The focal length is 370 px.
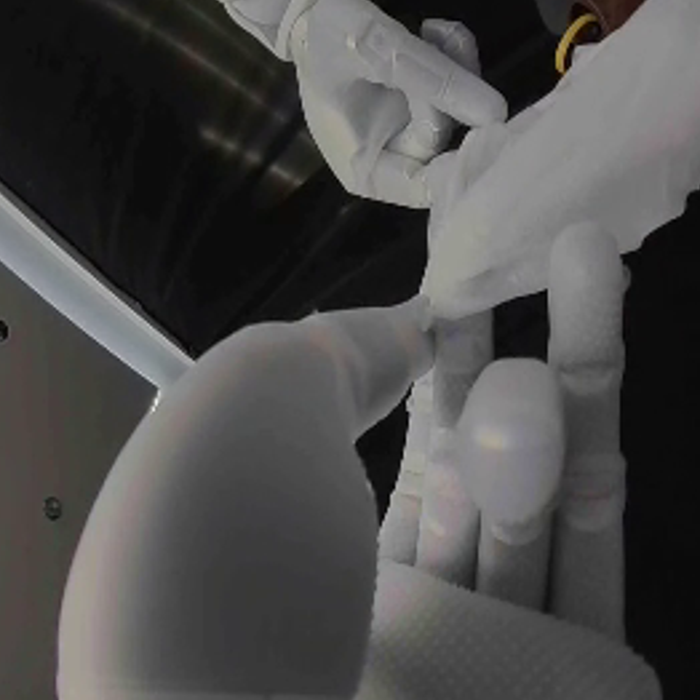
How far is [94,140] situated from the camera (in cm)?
102.6

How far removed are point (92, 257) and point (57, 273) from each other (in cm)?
16.5

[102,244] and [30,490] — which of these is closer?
[30,490]

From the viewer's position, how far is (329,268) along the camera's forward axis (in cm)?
120.6

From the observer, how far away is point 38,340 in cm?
99.9

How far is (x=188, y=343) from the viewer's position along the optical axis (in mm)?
1545

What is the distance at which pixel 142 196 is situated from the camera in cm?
116.5

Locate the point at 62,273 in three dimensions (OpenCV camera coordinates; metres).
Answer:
(-1.117, -0.268, 1.154)

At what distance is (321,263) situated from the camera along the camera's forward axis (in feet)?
4.09

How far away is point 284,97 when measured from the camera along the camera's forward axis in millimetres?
1039

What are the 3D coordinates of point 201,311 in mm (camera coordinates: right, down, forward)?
(-623, -140, 1454)

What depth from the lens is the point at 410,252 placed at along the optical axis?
3.137 ft

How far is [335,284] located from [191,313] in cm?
69.8

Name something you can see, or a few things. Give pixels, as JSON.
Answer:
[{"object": "mask", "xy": [621, 116]}]

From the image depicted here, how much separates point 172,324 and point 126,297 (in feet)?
0.73

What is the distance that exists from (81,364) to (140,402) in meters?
0.26

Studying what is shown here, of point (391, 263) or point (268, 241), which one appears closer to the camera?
point (391, 263)

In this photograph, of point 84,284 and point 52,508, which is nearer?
point 52,508
